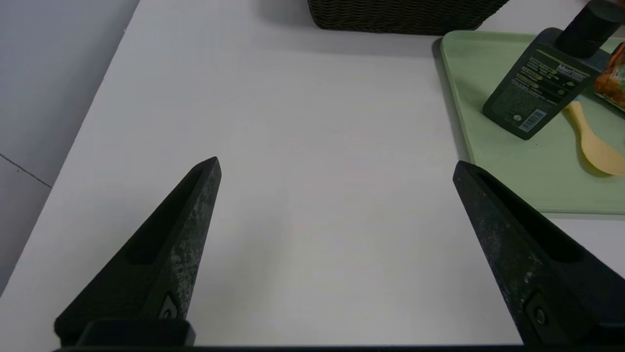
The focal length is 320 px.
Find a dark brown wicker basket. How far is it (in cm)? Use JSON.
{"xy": [432, 17], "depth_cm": 40.9}
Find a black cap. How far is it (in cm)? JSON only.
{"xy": [599, 18], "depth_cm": 24.7}
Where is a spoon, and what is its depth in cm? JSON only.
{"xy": [606, 159], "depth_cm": 33.9}
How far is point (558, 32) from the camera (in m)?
0.287
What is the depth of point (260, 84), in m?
0.384
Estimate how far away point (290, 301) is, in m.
0.264
